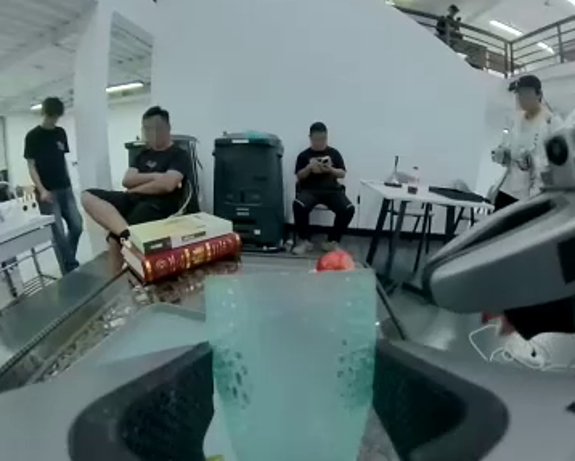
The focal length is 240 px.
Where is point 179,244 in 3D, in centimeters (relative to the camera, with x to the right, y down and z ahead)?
(-25.5, 3.4, 54.1)

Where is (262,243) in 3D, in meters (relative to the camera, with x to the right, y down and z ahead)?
(-0.214, 0.111, 2.067)

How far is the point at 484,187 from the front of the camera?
8.498 ft

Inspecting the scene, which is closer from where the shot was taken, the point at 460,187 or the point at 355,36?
the point at 355,36

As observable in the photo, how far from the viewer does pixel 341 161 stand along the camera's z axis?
239.0cm

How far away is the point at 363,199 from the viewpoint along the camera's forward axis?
8.663 ft

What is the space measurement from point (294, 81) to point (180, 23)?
1.536m

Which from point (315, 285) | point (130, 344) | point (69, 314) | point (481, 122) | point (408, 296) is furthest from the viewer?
point (481, 122)

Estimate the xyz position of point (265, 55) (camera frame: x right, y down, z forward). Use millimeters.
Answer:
(-226, -1848, 2220)

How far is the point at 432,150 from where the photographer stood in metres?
2.411

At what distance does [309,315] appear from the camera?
7.4 centimetres

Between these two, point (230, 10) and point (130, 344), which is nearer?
point (130, 344)

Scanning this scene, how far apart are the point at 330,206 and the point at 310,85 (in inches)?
51.46

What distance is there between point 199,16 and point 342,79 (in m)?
1.769

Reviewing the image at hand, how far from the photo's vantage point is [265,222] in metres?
2.016

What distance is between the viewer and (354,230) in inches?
107.77

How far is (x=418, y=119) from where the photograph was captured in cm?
232.8

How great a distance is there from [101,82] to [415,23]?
10.690 ft

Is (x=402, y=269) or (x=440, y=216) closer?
(x=402, y=269)

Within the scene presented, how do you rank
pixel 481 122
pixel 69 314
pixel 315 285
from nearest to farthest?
pixel 315 285 < pixel 69 314 < pixel 481 122

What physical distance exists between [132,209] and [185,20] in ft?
7.965

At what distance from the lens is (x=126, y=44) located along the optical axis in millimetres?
2607

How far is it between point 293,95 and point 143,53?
115.32 inches
